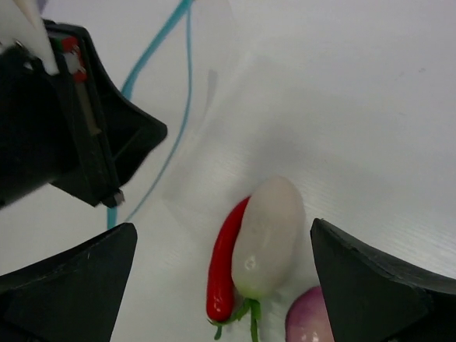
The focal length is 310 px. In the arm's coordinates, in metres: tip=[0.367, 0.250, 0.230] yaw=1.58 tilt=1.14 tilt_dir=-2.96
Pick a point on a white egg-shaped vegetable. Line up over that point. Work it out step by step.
White egg-shaped vegetable: at (272, 225)
Spot straight below the gripper: (291, 246)
Offset right in the picture ≈ -0.014 m
Offset up in the picture ≈ 0.020 m
Picture right, in the arm's axes = (cos(yaw), sin(yaw)) = (cos(1.58), sin(1.58)) = (-0.009, 1.000)
Picture up, in the arm's axes = (-sin(yaw), cos(yaw)) = (-1.000, -0.009)
Move = offset right × picture right + offset up × picture up = -0.014 × (-0.009, 1.000) + 0.020 × (-1.000, -0.009) = (-0.020, -0.014) m
Goal = tip + move = (0.367, 0.250) + (-0.020, -0.014) = (0.347, 0.236) m
Length of the move = √((-0.020)² + (-0.014)²) = 0.024 m
Already lined up (within 0.02 m)? 0.024 ≥ 0.02, so no
